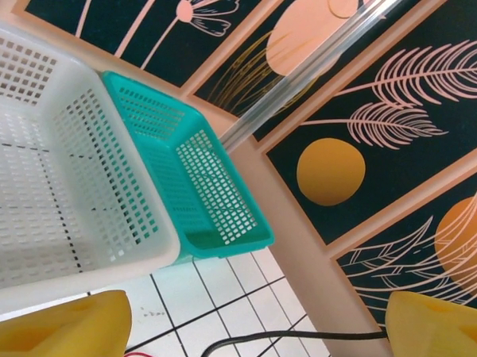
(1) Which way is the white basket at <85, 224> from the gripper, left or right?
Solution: left
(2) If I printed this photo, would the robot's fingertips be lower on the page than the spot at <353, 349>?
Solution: no
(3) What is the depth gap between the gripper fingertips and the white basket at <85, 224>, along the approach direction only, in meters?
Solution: 0.283 meters
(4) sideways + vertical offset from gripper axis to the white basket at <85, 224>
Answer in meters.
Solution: left 0.226 meters, down 0.151 meters
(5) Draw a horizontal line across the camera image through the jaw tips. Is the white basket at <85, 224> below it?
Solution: no
